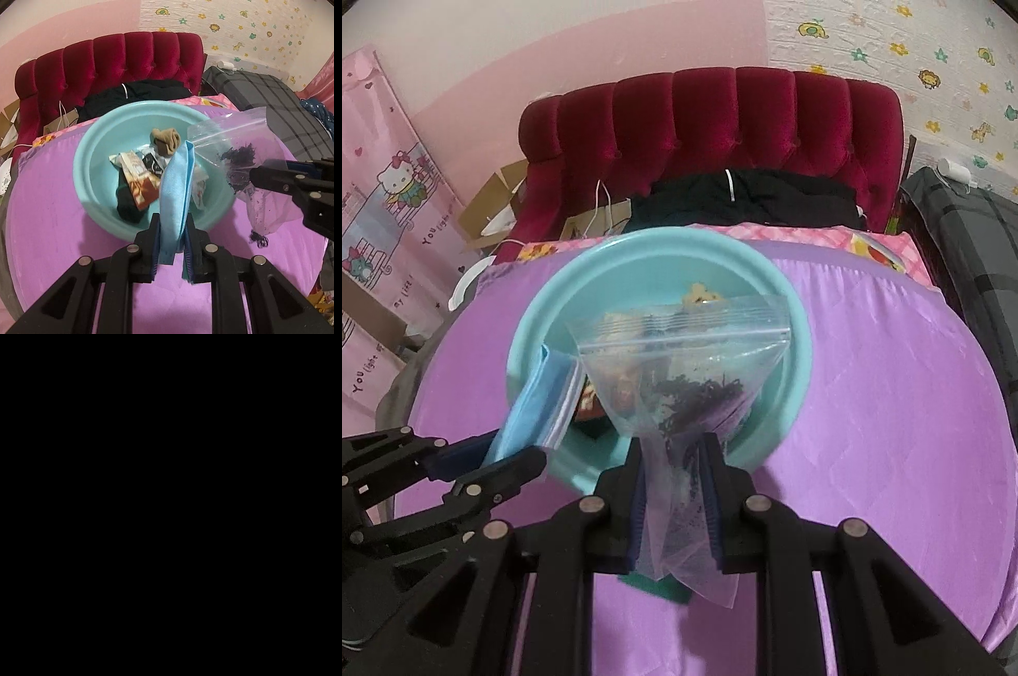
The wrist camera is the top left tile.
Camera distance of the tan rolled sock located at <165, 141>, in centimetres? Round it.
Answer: 29 cm.
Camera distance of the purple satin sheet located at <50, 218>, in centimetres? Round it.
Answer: 24 cm.
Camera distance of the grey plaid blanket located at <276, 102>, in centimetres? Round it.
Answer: 105 cm.
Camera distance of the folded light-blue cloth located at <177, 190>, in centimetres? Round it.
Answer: 11 cm.
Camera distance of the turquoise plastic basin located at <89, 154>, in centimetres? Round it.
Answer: 25 cm.
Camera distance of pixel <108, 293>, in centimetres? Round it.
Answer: 4 cm.
